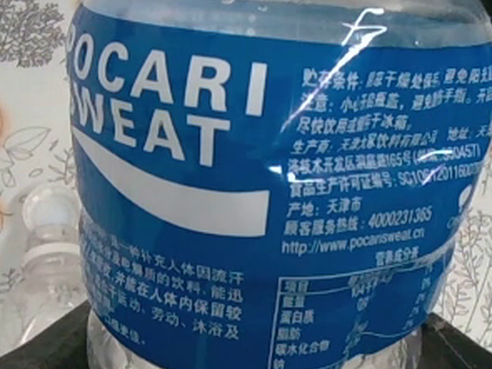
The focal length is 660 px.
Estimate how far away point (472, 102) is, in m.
0.08
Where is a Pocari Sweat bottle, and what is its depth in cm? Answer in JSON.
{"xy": [286, 67], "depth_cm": 7.1}
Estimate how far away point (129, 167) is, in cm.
8.1
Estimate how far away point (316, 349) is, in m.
0.09
